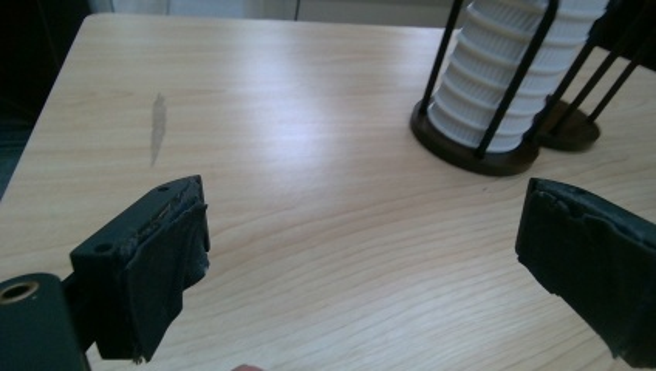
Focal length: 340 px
[INFO] greater camera distance (point (560, 204), point (319, 136)): Point (319, 136)
[INFO] farther of point (180, 150) and point (155, 36): Point (155, 36)
[INFO] point (381, 201) observed depth: 21.4 centimeters
[INFO] point (577, 81) vs point (390, 262) farther: Point (577, 81)
[INFO] measured distance point (155, 36) to point (577, 81): 53.2 centimeters
